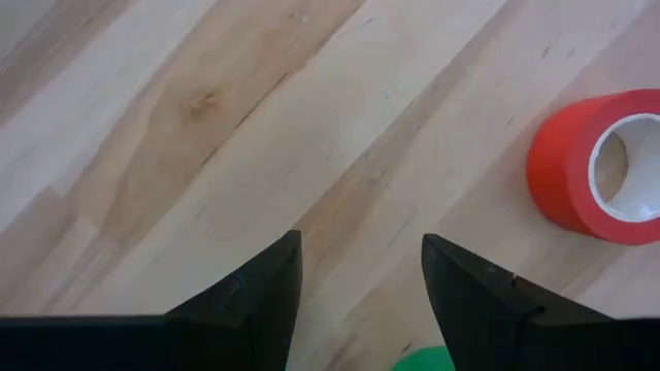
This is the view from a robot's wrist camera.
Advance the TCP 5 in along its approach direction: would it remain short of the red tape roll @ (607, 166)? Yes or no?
No.
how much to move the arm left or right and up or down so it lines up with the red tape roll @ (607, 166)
4.7 in right / 0.5 in up.
